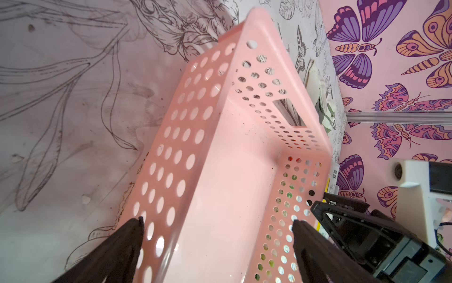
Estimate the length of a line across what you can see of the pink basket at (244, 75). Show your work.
True size ≈ 24.5 cm
Edge pixels: (205, 268), (273, 26)
Size in the image = √((273 − 205)² + (268 − 26)²) = 251 px
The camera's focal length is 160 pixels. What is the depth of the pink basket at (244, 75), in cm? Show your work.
Depth = focal length × true size / size in the image = 160 × 24.5 / 251 = 15.6 cm
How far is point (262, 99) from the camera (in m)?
0.173
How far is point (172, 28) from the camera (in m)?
0.144
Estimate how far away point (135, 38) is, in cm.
12.6
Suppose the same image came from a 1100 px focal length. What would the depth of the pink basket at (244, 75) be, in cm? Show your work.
Depth = focal length × true size / size in the image = 1100 × 24.5 / 251 = 107.4 cm
